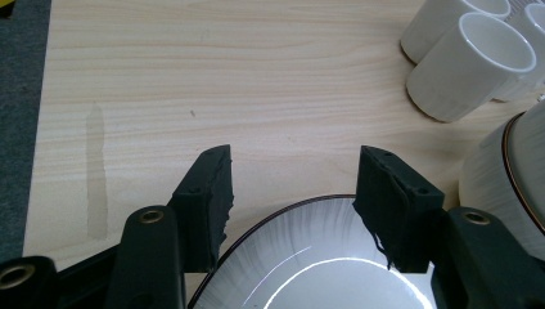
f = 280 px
- Give the depth of the large grey plate at (321,258) relative to the camera.
- That's 15.1 centimeters.
- Depth-wise, which is further back, the point at (414,246) or the point at (311,234)?
- That's the point at (311,234).
- Which has more distance from the camera: the point at (287,37) or the point at (18,76)?
- The point at (18,76) is the more distant one.
- Which object, the point at (67,168) or the point at (112,83), has more distance to the camera?
- I think the point at (112,83).
- Estimate how far from the lens the point at (483,187) is.
- 16.2 centimeters.
